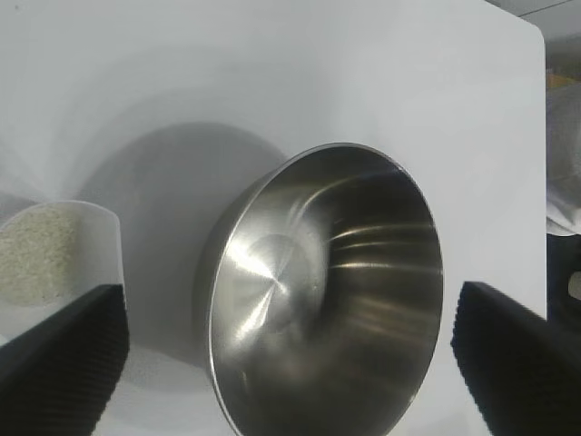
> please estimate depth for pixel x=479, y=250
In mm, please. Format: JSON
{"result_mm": 648}
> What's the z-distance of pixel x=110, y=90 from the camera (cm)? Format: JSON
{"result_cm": 32.9}
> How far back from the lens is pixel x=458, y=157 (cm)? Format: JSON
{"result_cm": 61.4}
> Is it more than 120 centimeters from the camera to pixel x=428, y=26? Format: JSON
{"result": false}
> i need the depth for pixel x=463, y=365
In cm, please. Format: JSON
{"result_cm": 11.9}
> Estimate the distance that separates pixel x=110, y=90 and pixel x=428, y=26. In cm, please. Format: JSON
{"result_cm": 39.9}
